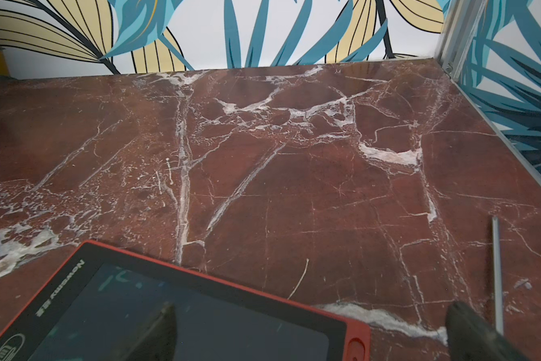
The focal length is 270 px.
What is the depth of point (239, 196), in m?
0.247
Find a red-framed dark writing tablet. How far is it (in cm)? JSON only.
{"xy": [164, 312], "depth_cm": 8.9}
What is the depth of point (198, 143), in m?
0.294
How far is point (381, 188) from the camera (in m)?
0.253
